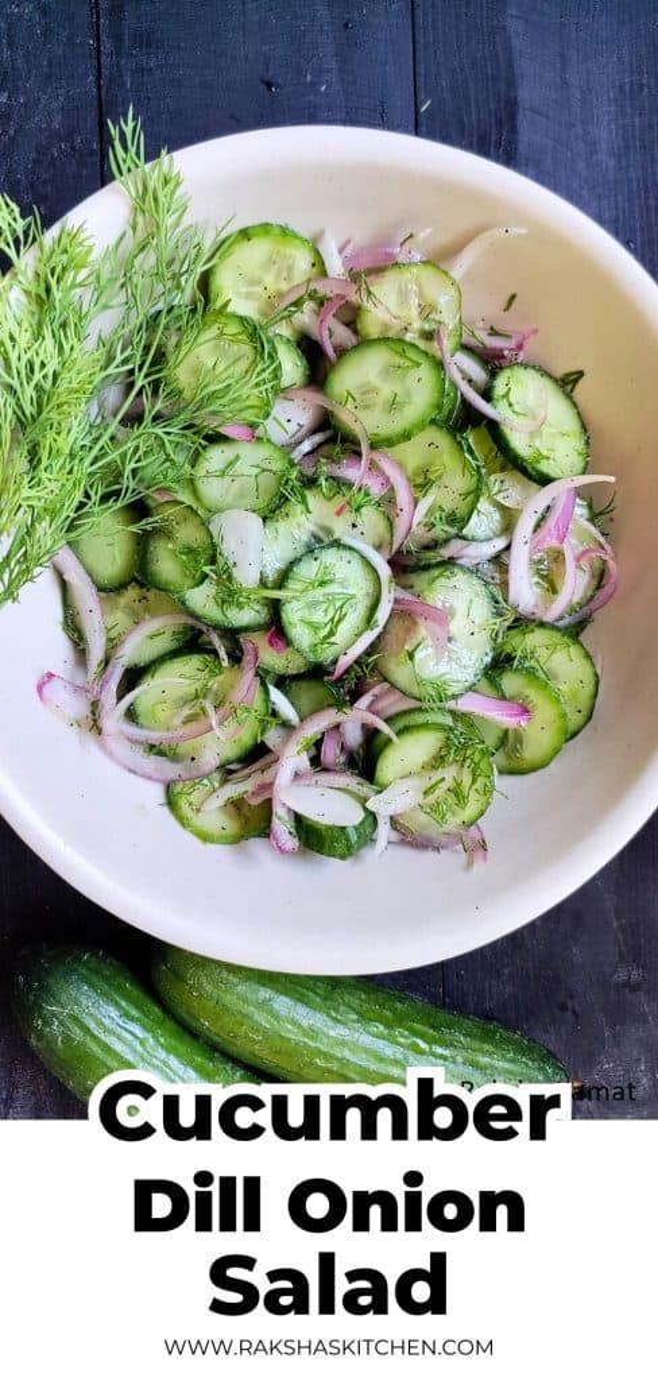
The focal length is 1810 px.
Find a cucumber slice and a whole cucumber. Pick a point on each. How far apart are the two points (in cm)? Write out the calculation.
Cucumber slice: at (463, 637), depth: about 56.5 cm
Whole cucumber: at (340, 1025), depth: about 62.3 cm
Gap across the image: about 13.7 cm
Depth gap = 62.3 - 56.5 = 5.8 cm
Distance = sqrt(gap across the image^2 + depth gap^2) = sqrt(13.7^2 + 5.8^2) = 14.9 cm
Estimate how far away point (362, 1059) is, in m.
0.622
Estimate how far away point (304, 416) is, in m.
0.566
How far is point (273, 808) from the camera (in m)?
0.577
